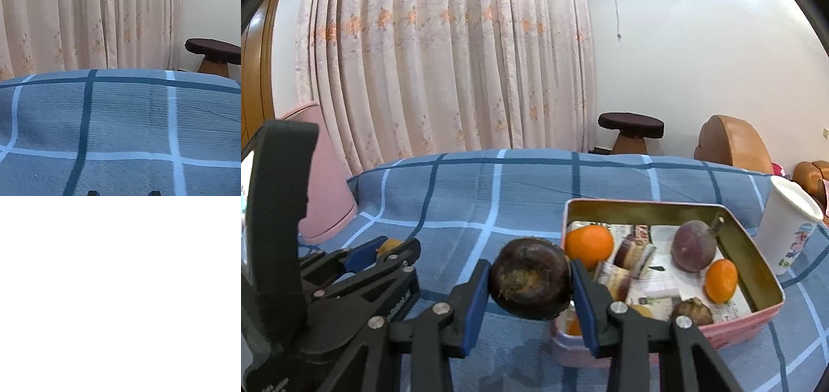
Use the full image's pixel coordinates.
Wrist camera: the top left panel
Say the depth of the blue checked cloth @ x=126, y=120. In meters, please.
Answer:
~0.25 metres
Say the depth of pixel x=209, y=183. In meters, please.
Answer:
~0.18 metres
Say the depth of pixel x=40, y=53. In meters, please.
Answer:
~1.06 metres
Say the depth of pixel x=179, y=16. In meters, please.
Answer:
~2.24 metres
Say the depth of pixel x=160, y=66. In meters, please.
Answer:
~2.20 metres
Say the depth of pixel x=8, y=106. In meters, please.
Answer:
~0.27 metres
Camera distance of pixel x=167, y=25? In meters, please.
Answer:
~2.09 metres
